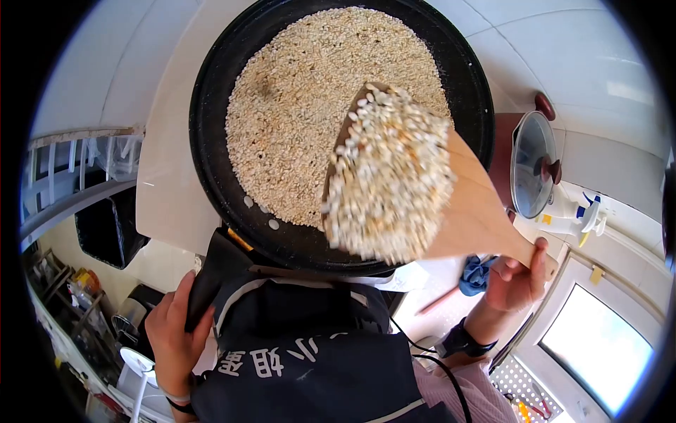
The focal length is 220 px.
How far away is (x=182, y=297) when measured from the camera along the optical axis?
16.0 cm

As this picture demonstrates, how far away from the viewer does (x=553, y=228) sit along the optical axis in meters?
0.398

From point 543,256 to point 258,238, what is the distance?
289mm

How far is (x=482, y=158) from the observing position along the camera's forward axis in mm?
229

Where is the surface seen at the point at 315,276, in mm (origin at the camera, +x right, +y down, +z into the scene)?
(-55, 93, 328)

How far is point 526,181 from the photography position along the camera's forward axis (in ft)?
1.235

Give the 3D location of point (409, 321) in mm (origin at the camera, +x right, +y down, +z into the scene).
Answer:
(162, 285, 533)

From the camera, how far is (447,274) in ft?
1.732

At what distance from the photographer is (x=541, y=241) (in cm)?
16.1

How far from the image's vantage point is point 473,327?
0.807 ft

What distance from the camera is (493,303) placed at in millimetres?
209

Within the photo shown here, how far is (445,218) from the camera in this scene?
0.125 m

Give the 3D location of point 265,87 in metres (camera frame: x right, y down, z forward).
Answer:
(-0.088, -0.135, 0.183)
